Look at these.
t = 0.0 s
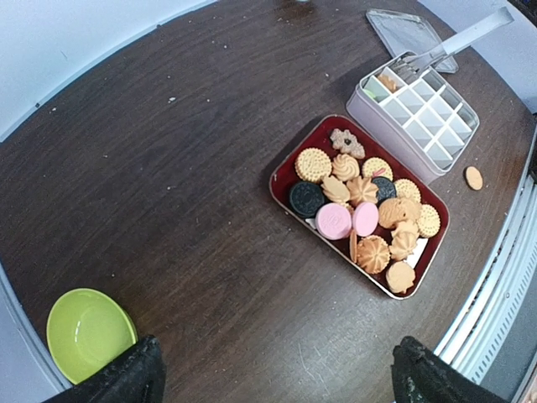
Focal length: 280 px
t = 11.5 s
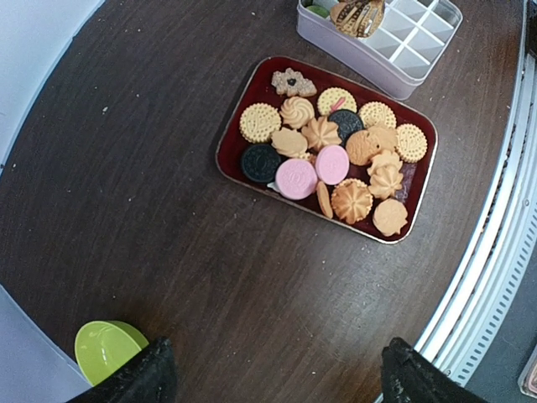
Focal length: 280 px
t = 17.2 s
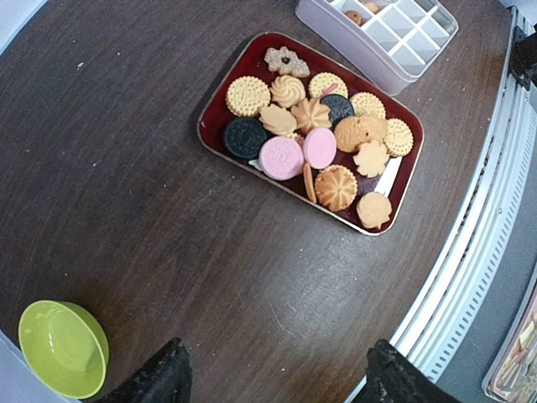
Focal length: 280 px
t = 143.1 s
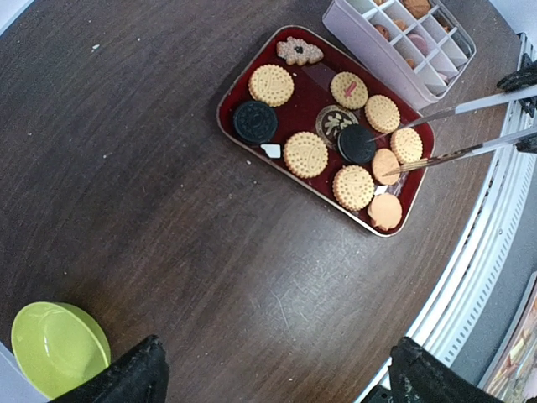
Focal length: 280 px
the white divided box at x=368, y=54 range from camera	30.1 cm
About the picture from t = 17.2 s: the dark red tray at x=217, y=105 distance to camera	28.4 cm
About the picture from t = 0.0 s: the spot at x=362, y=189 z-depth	34.7 cm
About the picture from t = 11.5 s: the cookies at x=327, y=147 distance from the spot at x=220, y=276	19.0 cm
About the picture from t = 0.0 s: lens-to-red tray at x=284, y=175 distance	35.7 cm
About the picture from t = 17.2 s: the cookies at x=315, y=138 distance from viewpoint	28.3 cm
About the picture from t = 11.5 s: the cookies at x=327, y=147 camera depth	29.7 cm
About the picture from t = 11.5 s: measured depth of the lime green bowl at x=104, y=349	29.9 cm
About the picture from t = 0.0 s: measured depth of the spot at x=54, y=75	34.9 cm
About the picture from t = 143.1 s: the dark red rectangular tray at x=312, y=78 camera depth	30.0 cm
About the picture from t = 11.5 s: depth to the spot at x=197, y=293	31.8 cm
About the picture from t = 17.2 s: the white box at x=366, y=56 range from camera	29.5 cm
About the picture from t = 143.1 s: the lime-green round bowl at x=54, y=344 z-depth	21.5 cm
